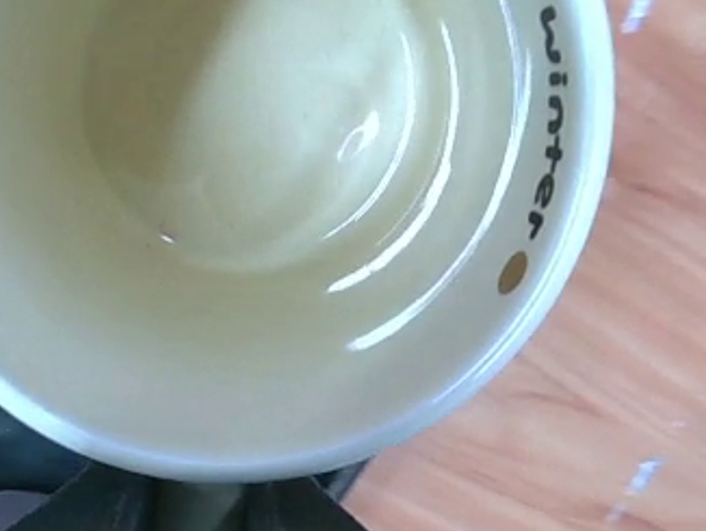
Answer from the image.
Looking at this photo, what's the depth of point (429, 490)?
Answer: approx. 25.6 centimetres
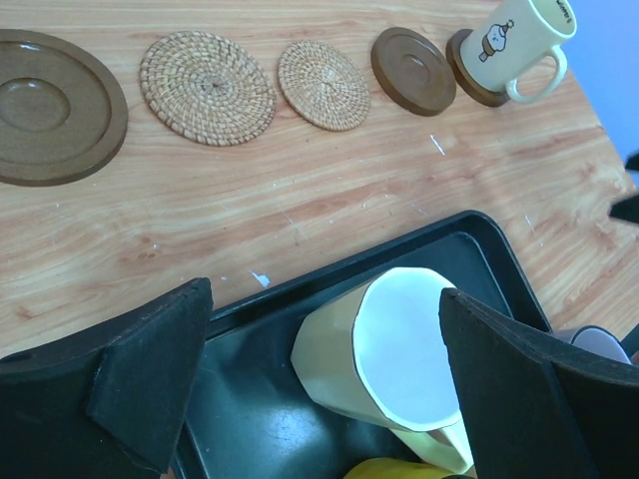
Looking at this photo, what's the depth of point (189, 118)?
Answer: approx. 29.7 centimetres
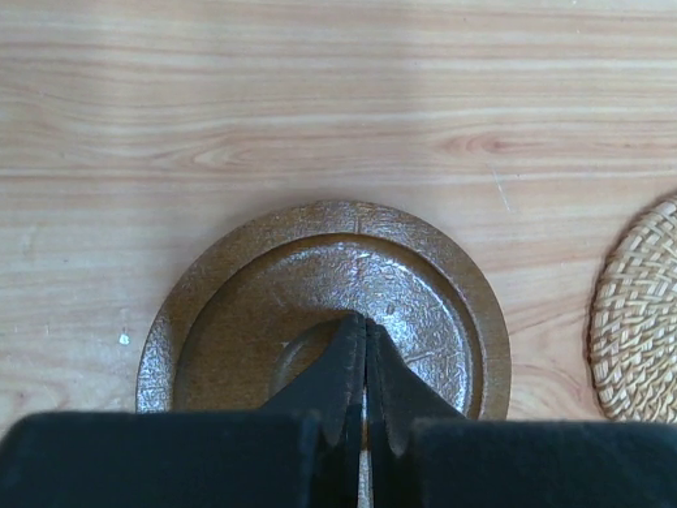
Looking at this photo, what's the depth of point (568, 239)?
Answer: approx. 16.9 centimetres
